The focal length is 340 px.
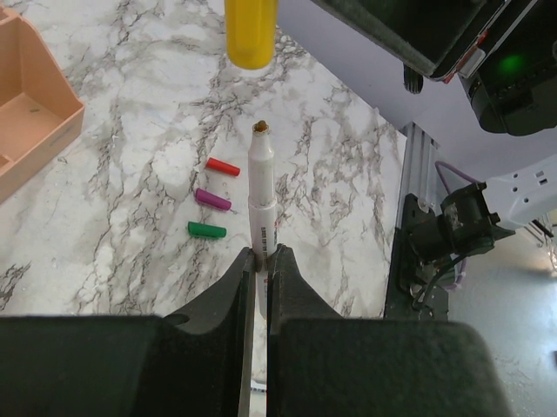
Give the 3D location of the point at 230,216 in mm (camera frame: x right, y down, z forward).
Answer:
(-59, 4, 393)

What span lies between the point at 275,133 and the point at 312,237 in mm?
162

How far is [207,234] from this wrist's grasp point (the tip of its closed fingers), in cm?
22.2

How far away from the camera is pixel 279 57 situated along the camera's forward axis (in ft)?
1.898

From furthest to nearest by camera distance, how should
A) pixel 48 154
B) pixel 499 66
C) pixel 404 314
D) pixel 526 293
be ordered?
1. pixel 526 293
2. pixel 404 314
3. pixel 48 154
4. pixel 499 66

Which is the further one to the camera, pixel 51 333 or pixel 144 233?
pixel 144 233

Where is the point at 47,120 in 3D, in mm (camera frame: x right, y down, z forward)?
(-224, -89, 322)

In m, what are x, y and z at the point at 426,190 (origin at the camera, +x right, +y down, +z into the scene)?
(0.281, -0.043, 0.659)

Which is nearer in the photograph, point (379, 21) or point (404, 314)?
point (379, 21)

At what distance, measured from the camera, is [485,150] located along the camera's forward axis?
0.733 metres

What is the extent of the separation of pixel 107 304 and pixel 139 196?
0.359 feet

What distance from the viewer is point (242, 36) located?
2.72 inches

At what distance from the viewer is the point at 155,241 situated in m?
0.334

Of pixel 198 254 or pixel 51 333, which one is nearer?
pixel 51 333

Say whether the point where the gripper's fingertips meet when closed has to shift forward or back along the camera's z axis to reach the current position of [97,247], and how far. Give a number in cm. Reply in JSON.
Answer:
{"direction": "forward", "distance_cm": 15.5}

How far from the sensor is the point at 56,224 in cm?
29.2

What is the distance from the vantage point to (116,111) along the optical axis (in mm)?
368

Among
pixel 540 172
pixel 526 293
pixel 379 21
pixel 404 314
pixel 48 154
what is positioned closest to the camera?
pixel 379 21

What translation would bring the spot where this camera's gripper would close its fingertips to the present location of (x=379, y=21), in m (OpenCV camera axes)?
(0.032, -0.067, -0.063)

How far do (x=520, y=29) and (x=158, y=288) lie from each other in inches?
13.10

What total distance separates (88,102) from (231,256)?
8.77 inches

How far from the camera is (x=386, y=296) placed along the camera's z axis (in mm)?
480

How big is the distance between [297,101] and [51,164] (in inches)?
14.43

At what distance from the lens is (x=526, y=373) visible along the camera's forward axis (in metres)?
0.584

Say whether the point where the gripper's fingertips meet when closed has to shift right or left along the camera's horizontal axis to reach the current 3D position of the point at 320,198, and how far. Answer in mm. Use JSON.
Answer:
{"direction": "right", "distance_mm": 63}

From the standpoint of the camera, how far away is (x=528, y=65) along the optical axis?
19.3 cm

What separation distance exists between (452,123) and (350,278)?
0.459 m
